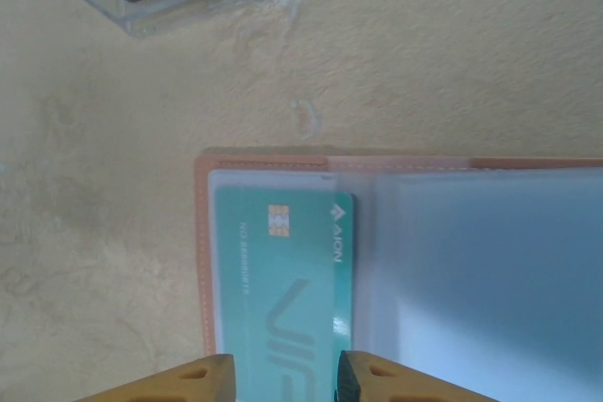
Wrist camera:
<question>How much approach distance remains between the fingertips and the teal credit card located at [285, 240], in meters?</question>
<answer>Around 0.054 meters.</answer>
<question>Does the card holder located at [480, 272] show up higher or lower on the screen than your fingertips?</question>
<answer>Higher.</answer>
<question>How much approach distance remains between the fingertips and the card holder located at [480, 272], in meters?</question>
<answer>Around 0.022 meters.</answer>
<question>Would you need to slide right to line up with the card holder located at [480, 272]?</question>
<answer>Yes.</answer>
